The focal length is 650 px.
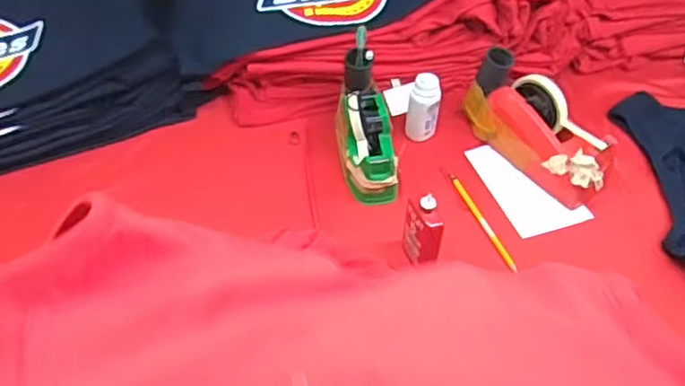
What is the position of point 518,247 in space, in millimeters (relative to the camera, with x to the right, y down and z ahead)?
(224, 69, 831)

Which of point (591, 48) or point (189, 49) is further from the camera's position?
point (591, 48)

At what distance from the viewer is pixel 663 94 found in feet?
3.357

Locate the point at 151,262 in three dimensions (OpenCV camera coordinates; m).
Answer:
(-0.108, 0.039, 0.369)

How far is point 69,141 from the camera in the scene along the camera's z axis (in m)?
0.927

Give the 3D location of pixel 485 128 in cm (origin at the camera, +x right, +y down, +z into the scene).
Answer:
(20.8, -9.3, 95.0)

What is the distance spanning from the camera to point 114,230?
332 mm

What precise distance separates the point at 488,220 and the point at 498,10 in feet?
1.028

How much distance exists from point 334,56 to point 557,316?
0.463 meters

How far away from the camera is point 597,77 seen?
1069 millimetres

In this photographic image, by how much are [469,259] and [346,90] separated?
297 mm

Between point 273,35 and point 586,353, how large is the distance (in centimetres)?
59.0

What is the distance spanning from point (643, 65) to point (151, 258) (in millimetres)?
969

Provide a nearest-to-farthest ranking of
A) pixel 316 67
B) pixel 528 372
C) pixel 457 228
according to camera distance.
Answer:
pixel 528 372 → pixel 457 228 → pixel 316 67

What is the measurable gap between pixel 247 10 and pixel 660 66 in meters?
0.690

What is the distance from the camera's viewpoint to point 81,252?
31.1cm

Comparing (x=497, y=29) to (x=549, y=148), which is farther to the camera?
(x=497, y=29)

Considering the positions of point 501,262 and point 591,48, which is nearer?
point 501,262

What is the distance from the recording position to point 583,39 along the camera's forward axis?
103.7 cm

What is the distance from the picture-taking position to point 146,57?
89.1cm

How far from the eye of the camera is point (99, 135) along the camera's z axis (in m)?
0.938

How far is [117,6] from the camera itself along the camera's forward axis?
944mm

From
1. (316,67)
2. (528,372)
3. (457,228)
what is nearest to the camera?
(528,372)
